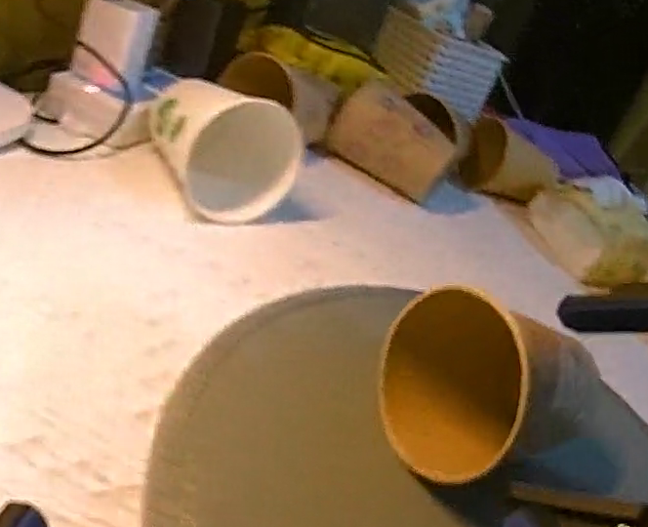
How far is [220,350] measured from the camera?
0.782 ft

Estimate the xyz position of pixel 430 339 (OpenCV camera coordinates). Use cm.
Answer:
(4.4, 3.0, 24.1)

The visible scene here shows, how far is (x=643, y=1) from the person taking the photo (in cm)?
100.6

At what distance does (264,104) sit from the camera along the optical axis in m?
0.310

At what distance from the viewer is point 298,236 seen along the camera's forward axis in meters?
0.346

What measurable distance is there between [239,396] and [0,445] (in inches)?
3.62

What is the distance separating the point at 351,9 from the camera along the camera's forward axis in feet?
2.209

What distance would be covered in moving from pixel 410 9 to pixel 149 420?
1.546ft

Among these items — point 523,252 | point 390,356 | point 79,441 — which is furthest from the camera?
point 523,252

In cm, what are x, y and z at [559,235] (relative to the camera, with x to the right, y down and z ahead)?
(20.3, -2.9, 48.7)

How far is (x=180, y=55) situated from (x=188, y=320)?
248 mm

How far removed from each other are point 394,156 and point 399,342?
0.226 metres

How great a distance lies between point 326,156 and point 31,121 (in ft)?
0.734

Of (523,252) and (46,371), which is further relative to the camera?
(523,252)

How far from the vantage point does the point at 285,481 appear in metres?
0.197

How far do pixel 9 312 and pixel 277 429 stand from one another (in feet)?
0.377

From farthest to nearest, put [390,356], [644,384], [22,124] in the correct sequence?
[644,384], [22,124], [390,356]

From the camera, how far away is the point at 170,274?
10.67 inches

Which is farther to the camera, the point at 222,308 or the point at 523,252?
the point at 523,252

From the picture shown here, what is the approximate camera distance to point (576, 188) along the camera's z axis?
482mm

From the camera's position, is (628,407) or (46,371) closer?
(46,371)

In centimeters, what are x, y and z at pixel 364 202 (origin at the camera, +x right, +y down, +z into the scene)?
(2.9, -4.3, 42.2)

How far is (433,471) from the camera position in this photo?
21.7cm
